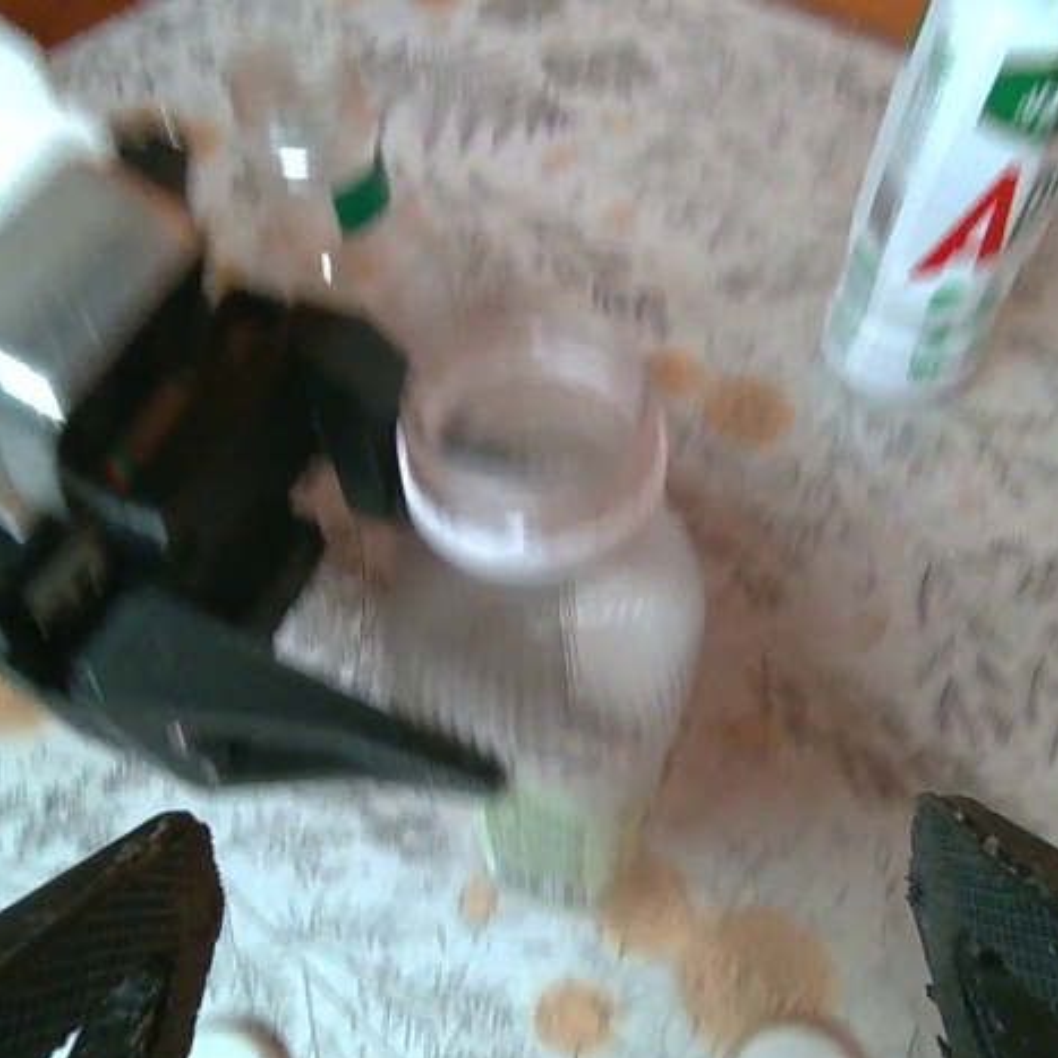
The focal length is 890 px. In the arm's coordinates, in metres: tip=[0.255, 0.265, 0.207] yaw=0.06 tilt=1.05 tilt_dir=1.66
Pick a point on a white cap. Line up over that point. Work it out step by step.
White cap: at (796, 1054)
Where the gripper would land: (594, 1023)
Offset right in the image ≈ 0.057 m
Offset up in the image ≈ -0.009 m
Image right, in the arm's axes = (cos(yaw), sin(yaw)) = (cos(0.06), sin(0.06)) = (0.998, 0.060)
Image up, in the arm's axes = (-sin(yaw), cos(yaw)) = (-0.060, 0.998)
Move = offset right · image right + offset up · image up = 0.057 · (0.998, 0.060) + (-0.009) · (-0.060, 0.998) = (0.057, -0.006) m
Goal = tip + move = (0.255, 0.265) + (0.057, -0.006) = (0.312, 0.259) m
Length of the move = √(0.057² + (-0.006)²) = 0.057 m
Lined up before moving (within 0.02 m)? 0.057 ≥ 0.02, so no
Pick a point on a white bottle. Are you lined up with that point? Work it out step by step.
White bottle: at (1002, 89)
Where the gripper would land: (594, 1023)
Offset right in the image ≈ 0.129 m
Offset up in the image ≈ 0.226 m
Image right, in the arm's axes = (cos(yaw), sin(yaw)) = (cos(0.06), sin(0.06)) = (0.998, 0.060)
Image up, in the arm's axes = (-sin(yaw), cos(yaw)) = (-0.060, 0.998)
Move = offset right · image right + offset up · image up = 0.129 · (0.998, 0.060) + 0.226 · (-0.060, 0.998) = (0.115, 0.233) m
Goal = tip + move = (0.255, 0.265) + (0.115, 0.233) = (0.370, 0.498) m
Length of the move = √(0.115² + 0.233²) = 0.260 m
Lined up (within 0.02 m)? 0.260 ≥ 0.02, so no
